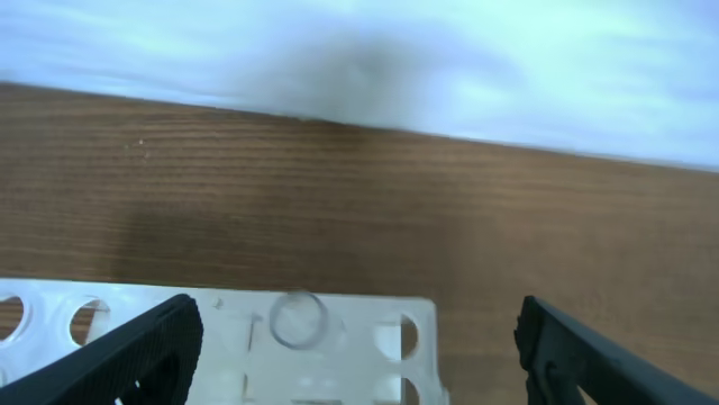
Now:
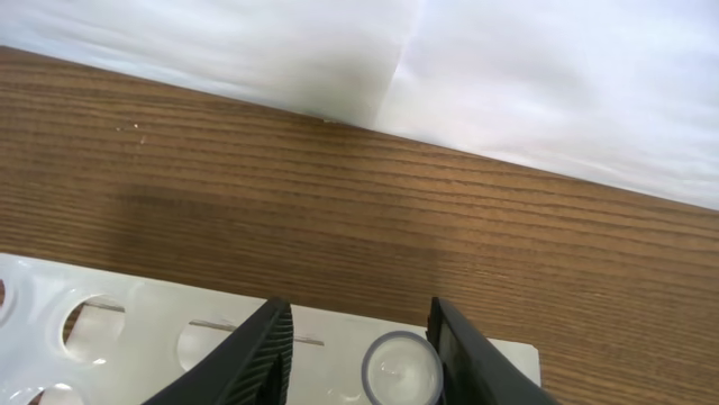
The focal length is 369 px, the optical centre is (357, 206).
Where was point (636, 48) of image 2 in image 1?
[551, 34]
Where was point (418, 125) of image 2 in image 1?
[382, 115]
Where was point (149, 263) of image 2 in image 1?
[163, 256]
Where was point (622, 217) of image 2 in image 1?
[579, 180]
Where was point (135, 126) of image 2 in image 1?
[140, 142]
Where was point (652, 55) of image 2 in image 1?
[567, 38]
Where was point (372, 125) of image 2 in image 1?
[342, 119]
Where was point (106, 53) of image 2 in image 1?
[108, 82]
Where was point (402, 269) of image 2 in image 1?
[375, 243]
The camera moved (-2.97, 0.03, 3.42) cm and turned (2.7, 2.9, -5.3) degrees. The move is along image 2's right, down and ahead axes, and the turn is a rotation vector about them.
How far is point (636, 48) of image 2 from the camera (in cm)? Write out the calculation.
Match in image 1: (551, 34)
Lens distortion: small
Corrected for the turn = (551, 34) rotated by (-2.7, -2.9, 5.3) degrees = (538, 76)
Disparity in x = 538 - 636 = -98 px
Pixels from centre = 538 - 357 = 181 px
Depth = (focal length * move right - pixels from centre * move ahead) / disparity = (369 * (-2.97) - 181 * 3.42) / (-98) = (-1095.93 - 619.02) / (-98) = -1714.95 / (-98) = 17.5 cm
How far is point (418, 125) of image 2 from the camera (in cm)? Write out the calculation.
Match in image 1: (382, 115)
Lens distortion: small
Corrected for the turn = (382, 115) rotated by (-2.7, -2.9, 5.3) degrees = (371, 135)
Disparity in x = 371 - 418 = -47 px
Pixels from centre = 371 - 357 = 14 px
Depth = (focal length * move right - pixels from centre * move ahead) / disparity = (369 * (-2.97) - 14 * 3.42) / (-47) = (-1095.93 - 47.88) / (-47) = -1143.81 / (-47) = 24.3 cm
